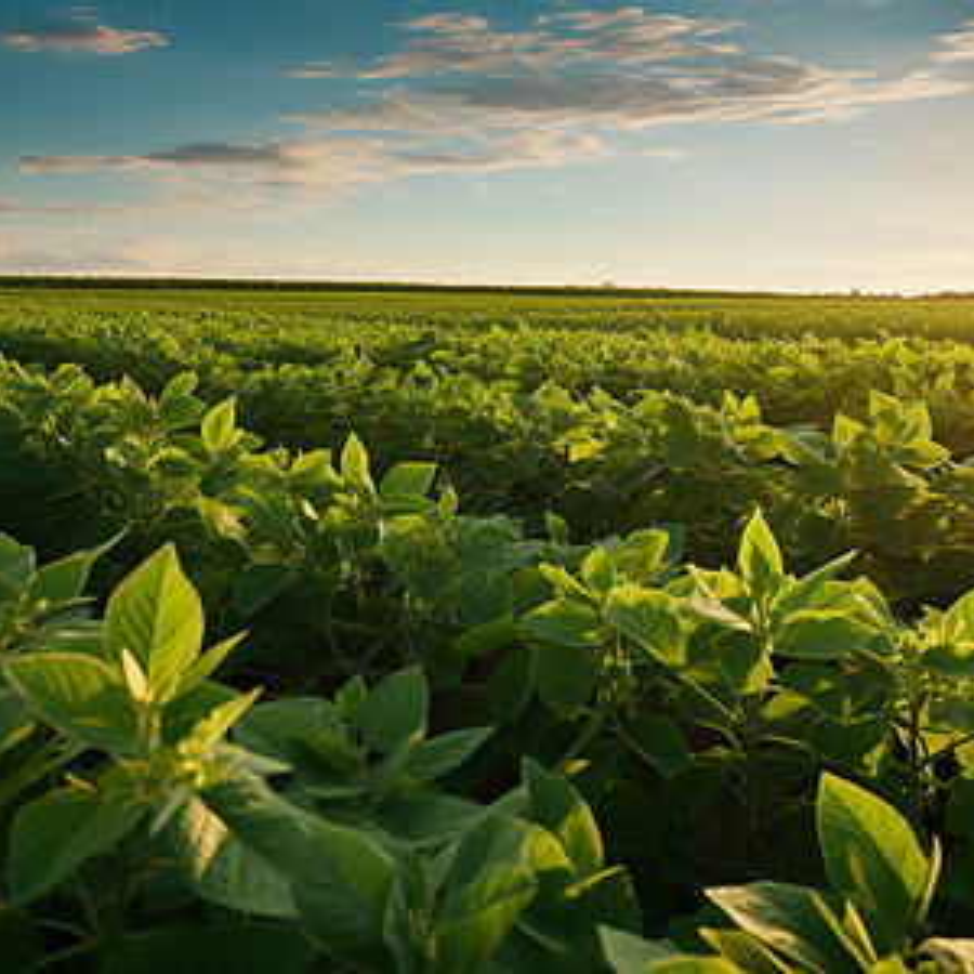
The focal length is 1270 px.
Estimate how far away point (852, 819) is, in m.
0.683
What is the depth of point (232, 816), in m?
0.630
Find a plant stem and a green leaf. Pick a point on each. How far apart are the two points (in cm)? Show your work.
Plant stem: at (121, 894), depth ≈ 63.2 cm
Green leaf: at (871, 858), depth ≈ 67.0 cm
Difference across the image ≈ 38.4 cm
Depth difference = 67.0 - 63.2 = 3.8 cm
Total distance = sqrt(difference across the image^2 + depth difference^2) = sqrt(38.4^2 + 3.8^2) = 38.6 cm
